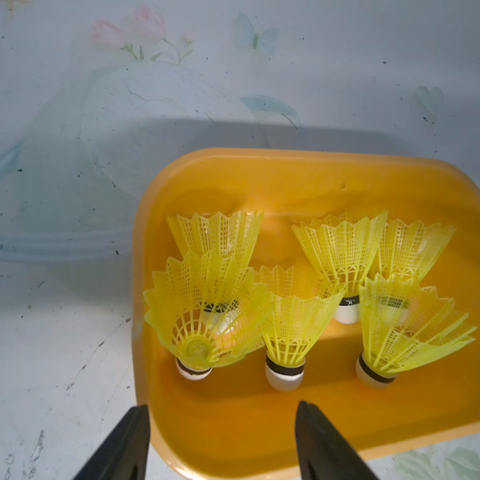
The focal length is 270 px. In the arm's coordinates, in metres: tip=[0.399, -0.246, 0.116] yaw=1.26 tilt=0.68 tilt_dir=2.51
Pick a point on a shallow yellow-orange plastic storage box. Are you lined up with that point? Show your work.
Shallow yellow-orange plastic storage box: pixel (219, 407)
Spot straight below the gripper: (196, 369)
Error right in the picture ≈ 0.022 m
Error up in the picture ≈ -0.033 m
Picture right, in the arm's axes = (cos(yaw), sin(yaw)) = (cos(1.26), sin(1.26)) = (0.306, 0.952)
Picture up, in the arm's axes = (-sin(yaw), cos(yaw)) = (-0.952, 0.306)
Move = error right × picture right + error up × picture up = 0.022 × (0.306, 0.952) + (-0.033) × (-0.952, 0.306) = (0.038, 0.011) m
Goal = tip + move = (0.399, -0.246) + (0.038, 0.011) = (0.437, -0.235) m
Distance to move = √(0.038² + 0.011²) = 0.040 m
Lined up (within 0.02 m)? 0.040 ≥ 0.02, so no
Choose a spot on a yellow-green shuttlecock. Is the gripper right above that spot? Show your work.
Yellow-green shuttlecock: pixel (208, 315)
Spot straight below the gripper: (196, 369)
Error right in the picture ≈ 0.009 m
Error up in the picture ≈ 0.028 m
Picture right, in the arm's axes = (cos(yaw), sin(yaw)) = (cos(1.26), sin(1.26)) = (0.306, 0.952)
Picture up, in the arm's axes = (-sin(yaw), cos(yaw)) = (-0.952, 0.306)
Move = error right × picture right + error up × picture up = 0.009 × (0.306, 0.952) + 0.028 × (-0.952, 0.306) = (-0.024, 0.017) m
Goal = tip + move = (0.399, -0.246) + (-0.024, 0.017) = (0.375, -0.229) m
Distance to move = √((-0.024)² + 0.017²) = 0.029 m
Lined up (within 0.02 m)? 0.029 ≥ 0.02, so no
